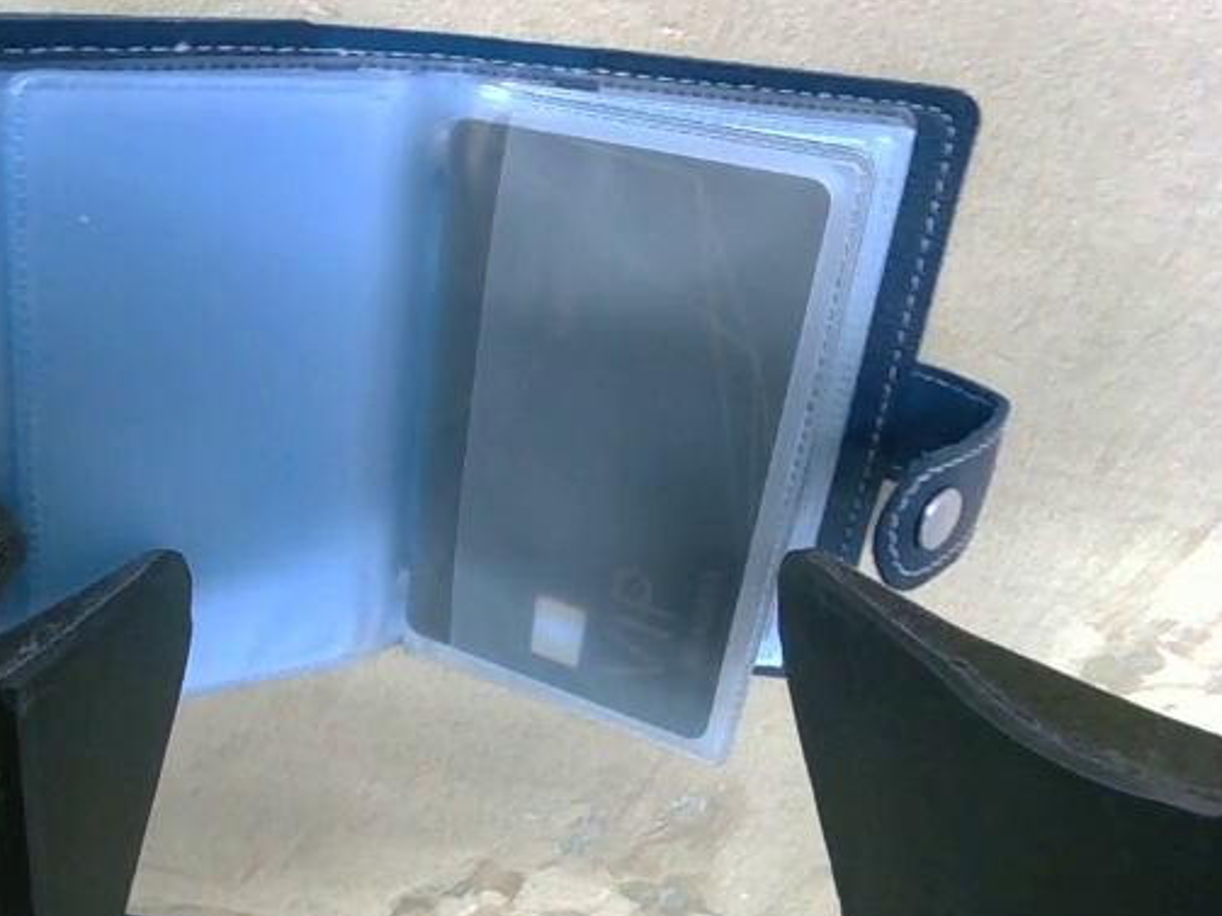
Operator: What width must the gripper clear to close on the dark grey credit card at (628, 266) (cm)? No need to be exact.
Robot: 5
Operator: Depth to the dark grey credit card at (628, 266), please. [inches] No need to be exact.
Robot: 6
